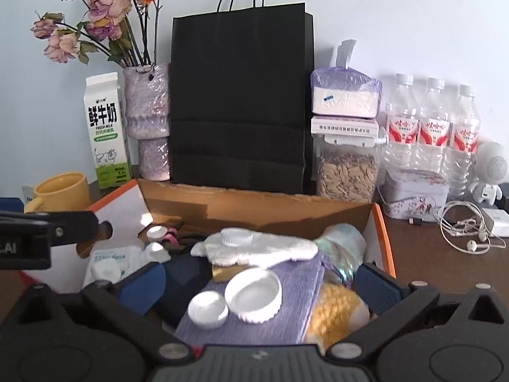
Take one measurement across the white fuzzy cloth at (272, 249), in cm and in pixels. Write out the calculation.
Actual span ≈ 11.8 cm
Endpoints: (192, 247), (317, 251)
Span in pixels = sqrt((317 - 192)^2 + (251 - 247)^2) = 125 px
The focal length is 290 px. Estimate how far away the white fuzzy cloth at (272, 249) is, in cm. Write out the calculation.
Distance from the camera = focal length * actual span / span in pixels = 290 * 11.8 / 125 = 27.4 cm
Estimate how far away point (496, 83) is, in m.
0.40
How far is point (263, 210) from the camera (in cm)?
36.3
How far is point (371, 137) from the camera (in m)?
0.38
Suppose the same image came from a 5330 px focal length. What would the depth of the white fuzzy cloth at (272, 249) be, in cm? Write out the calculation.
Distance from the camera = focal length * actual span / span in pixels = 5330 * 11.8 / 125 = 503.2 cm
